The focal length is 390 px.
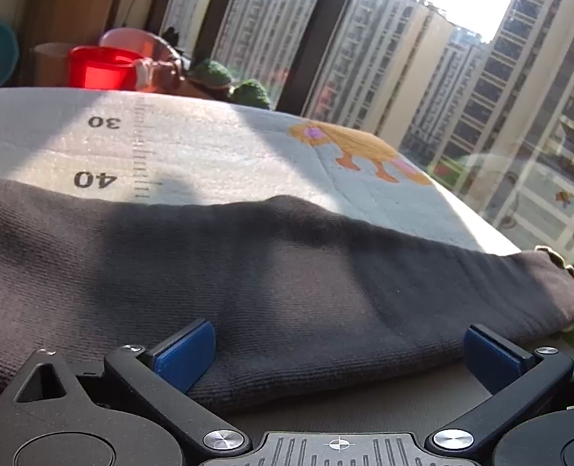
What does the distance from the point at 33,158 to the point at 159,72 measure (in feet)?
4.870

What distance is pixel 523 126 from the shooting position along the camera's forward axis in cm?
94.6

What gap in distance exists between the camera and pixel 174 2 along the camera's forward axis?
1.938 metres

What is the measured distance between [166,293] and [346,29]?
1308 mm

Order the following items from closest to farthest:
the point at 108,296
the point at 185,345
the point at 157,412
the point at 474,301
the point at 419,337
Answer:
the point at 157,412, the point at 185,345, the point at 108,296, the point at 419,337, the point at 474,301

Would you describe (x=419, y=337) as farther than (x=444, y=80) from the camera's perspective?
No

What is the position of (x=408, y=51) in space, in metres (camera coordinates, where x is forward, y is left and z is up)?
(1.105, -0.373, 0.580)

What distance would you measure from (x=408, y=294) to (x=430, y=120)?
1048 millimetres

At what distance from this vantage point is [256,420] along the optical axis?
0.454 ft

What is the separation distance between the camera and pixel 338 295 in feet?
0.657

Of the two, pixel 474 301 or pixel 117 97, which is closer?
pixel 474 301

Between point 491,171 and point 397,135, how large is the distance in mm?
326

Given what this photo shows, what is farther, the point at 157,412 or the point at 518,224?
the point at 518,224

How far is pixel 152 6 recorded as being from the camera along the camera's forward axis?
194.9 cm

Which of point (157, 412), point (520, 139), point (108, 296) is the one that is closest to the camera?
point (157, 412)

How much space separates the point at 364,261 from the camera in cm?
23.3

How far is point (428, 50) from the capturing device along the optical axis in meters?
1.067

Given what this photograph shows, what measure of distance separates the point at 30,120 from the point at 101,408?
307 mm

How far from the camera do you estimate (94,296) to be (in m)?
0.151

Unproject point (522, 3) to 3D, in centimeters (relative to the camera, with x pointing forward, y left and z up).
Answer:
(84.8, -66.6, 68.4)

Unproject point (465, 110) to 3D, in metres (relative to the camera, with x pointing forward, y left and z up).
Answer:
(1.045, -0.525, 0.372)

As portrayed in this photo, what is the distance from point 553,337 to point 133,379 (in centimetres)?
29.5

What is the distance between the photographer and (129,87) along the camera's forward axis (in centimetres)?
129.9
